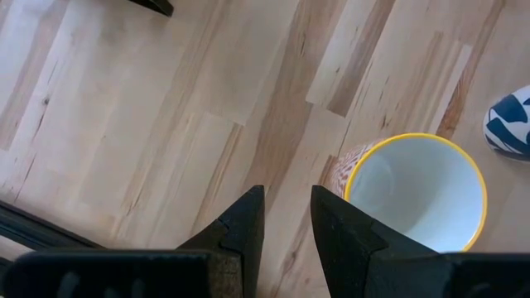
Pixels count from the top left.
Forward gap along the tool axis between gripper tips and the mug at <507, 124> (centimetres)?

12.7 cm

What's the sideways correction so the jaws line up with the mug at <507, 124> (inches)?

7.7 in to the right

